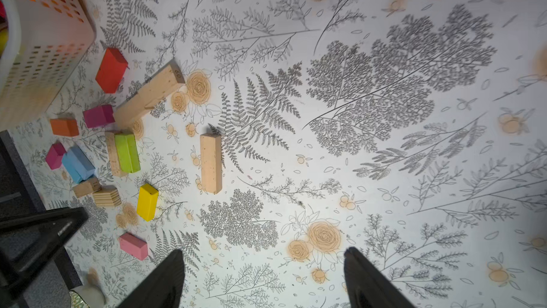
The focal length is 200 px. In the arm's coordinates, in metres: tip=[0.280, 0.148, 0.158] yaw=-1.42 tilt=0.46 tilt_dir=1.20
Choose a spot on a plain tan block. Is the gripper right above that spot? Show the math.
Plain tan block: at (210, 140)
Where the gripper would land: (315, 161)
Gap right in the image ≈ -0.133 m
Gap up in the image ≈ 0.015 m
Image right, in the arm's axes = (cos(yaw), sin(yaw)) = (cos(-1.42), sin(-1.42)) = (0.150, -0.989)
Image up, in the arm's axes = (-sin(yaw), cos(yaw)) = (0.989, 0.150)
Move = gap right × image right + gap up × image up = -0.133 × (0.150, -0.989) + 0.015 × (0.989, 0.150) = (-0.005, 0.134) m
New position = tip + move = (0.280, 0.148) + (-0.005, 0.134) = (0.275, 0.282) m
Length of the move = √((-0.005)² + 0.134²) = 0.134 m
Lined up (within 0.02 m)? 0.134 ≥ 0.02, so no
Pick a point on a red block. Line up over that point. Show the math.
Red block: at (114, 64)
Where the gripper would land: (315, 161)
Gap right in the image ≈ -0.297 m
Gap up in the image ≈ 0.109 m
Image right, in the arm's axes = (cos(yaw), sin(yaw)) = (cos(-1.42), sin(-1.42)) = (0.150, -0.989)
Image up, in the arm's axes = (-sin(yaw), cos(yaw)) = (0.989, 0.150)
Move = gap right × image right + gap up × image up = -0.297 × (0.150, -0.989) + 0.109 × (0.989, 0.150) = (0.063, 0.310) m
New position = tip + move = (0.280, 0.148) + (0.063, 0.310) = (0.343, 0.458) m
Length of the move = √(0.063² + 0.310²) = 0.316 m
Lined up already (within 0.02 m)? 0.316 ≥ 0.02, so no
